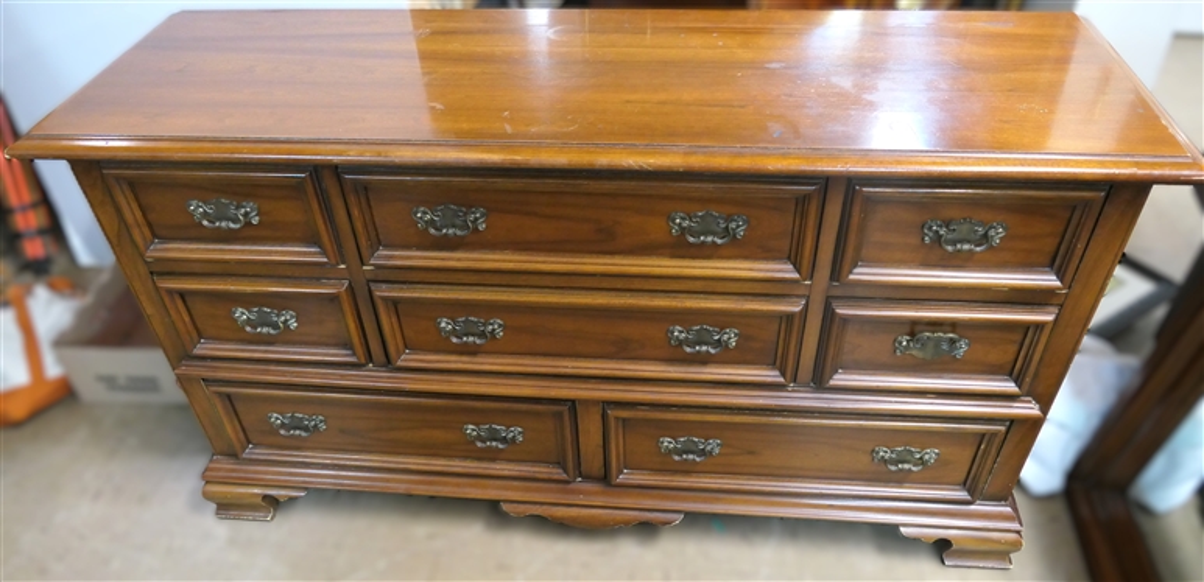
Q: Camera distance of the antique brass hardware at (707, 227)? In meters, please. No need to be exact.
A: 1.6
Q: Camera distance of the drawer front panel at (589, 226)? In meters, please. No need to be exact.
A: 1.6
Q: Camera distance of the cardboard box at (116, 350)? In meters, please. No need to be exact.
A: 2.3
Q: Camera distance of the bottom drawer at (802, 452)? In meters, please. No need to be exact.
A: 1.9
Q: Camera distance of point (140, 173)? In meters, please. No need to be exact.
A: 1.6
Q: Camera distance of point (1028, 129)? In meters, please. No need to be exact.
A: 1.5
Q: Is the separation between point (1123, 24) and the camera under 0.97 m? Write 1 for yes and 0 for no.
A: 0
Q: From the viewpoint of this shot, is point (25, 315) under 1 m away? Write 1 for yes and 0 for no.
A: 0
